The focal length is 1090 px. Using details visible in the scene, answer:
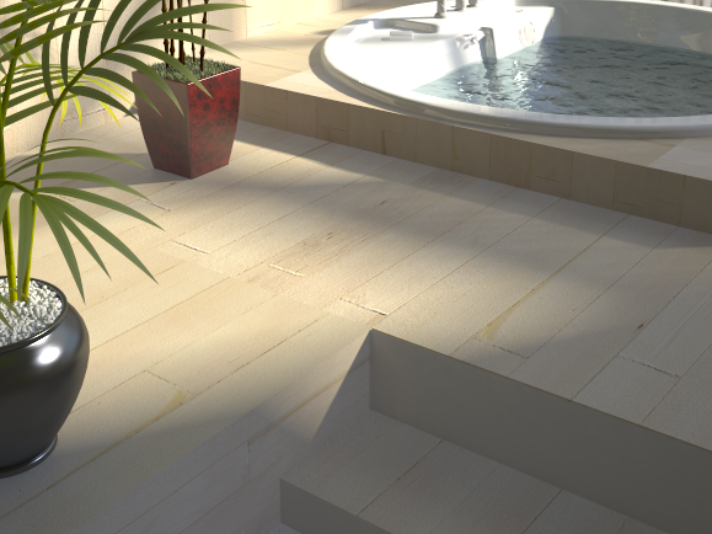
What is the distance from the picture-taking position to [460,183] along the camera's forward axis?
2751 mm

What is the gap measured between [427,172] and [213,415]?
3.92ft

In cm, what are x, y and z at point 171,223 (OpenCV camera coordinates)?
(-43, -10, 252)

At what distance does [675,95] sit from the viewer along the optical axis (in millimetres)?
3379

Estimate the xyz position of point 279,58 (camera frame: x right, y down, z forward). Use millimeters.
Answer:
(-240, -656, 3384)

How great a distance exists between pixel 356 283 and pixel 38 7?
3.51ft

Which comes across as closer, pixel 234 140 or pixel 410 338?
pixel 410 338

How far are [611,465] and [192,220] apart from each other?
1126 millimetres

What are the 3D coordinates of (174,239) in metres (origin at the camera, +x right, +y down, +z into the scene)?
(-0.41, -0.06, 2.44)

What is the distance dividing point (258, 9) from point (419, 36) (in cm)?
56

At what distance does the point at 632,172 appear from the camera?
2.54m

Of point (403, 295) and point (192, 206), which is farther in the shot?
point (192, 206)

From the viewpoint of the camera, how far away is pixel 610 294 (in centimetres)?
221

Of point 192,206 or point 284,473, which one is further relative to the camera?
point 192,206

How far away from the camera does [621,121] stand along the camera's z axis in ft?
8.88

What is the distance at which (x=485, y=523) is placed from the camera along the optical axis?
185 cm

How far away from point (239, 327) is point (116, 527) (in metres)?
0.54

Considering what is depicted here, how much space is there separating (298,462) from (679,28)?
259 cm

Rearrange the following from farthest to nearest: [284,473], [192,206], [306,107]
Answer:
1. [306,107]
2. [192,206]
3. [284,473]

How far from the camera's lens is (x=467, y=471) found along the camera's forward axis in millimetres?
1975

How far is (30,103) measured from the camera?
9.73 ft

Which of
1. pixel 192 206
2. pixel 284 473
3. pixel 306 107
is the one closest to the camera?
pixel 284 473

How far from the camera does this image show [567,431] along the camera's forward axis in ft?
6.19
